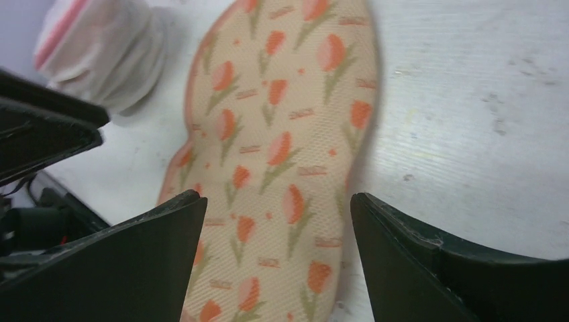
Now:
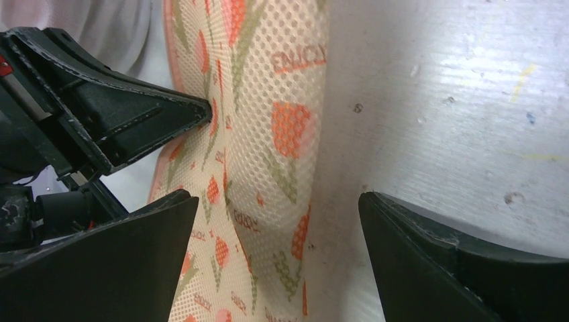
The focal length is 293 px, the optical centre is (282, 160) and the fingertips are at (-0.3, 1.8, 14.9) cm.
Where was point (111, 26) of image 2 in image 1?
[133, 67]
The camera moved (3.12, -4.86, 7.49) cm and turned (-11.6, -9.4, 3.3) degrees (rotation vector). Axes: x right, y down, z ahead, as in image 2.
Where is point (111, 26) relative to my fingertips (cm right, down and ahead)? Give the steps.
Same point in image 1: (133, 67)
Lens distortion: small
Without the rotation = (133, 67) rotated by (11.6, 9.4, -3.3) degrees = (173, 14)
Disparity in x = 173 − 111 = 62 px
Pixels from centre = 173 − 282 = -109 px
Depth = (focal length × move right − pixels from centre × move ahead) ÷ disparity = (293 × 3.12 − (-109) × 7.49) ÷ 62 = (914.16 − (-816.41)) ÷ 62 = 1730.57 ÷ 62 = 27.9 cm
Right of the camera ≈ -16.6 cm
Down from the camera ≈ -13.0 cm
From the fingertips = (right, down, depth) − fingertips = (-16.6, -13.0, 27.9) − (-0.3, 1.8, 14.9) = (-16.3, -14.8, 13.0) cm
Would closing now pinch that exact spot? no
